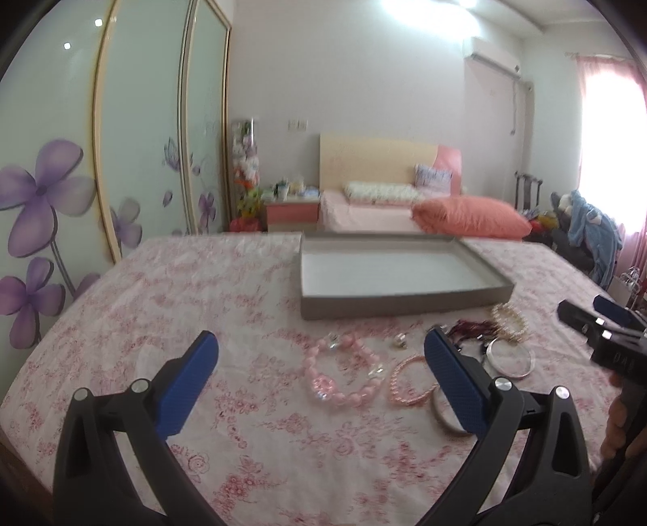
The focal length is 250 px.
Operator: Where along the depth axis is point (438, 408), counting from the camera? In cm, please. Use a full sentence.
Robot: The camera is separated from point (438, 408) by 17.8 cm.
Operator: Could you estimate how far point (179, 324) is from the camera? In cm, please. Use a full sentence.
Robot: Relative to the camera, point (179, 324) sits at a depth of 26.6 cm.
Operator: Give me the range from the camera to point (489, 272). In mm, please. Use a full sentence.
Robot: Seen from the camera, point (489, 272) lies at a depth of 369 mm.
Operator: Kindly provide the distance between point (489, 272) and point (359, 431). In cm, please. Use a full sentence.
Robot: The direct distance between point (489, 272) and point (359, 431) works out to 35.5 cm.
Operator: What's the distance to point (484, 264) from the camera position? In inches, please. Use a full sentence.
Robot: In camera coordinates, point (484, 264) has a depth of 15.1 in.
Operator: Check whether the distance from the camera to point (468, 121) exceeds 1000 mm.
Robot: yes
